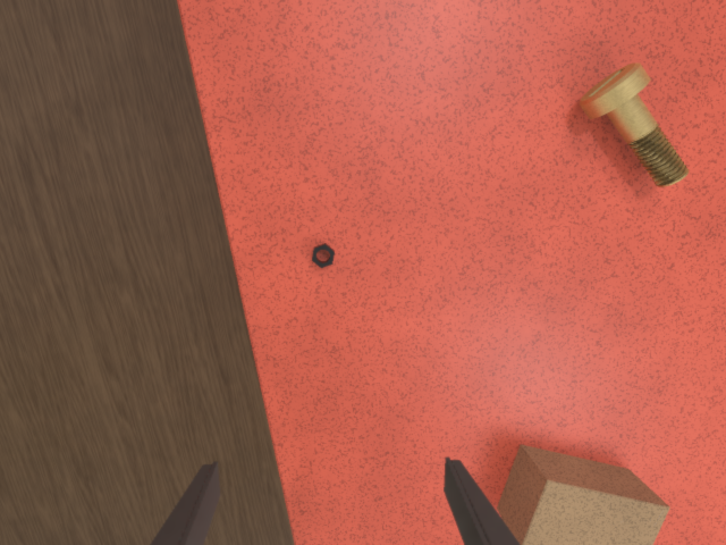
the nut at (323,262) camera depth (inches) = 12.2
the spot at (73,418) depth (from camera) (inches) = 42.4
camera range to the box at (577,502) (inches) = 12.7
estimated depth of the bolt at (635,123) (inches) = 11.4
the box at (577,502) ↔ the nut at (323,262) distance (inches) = 10.2
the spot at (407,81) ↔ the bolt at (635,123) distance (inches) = 6.0
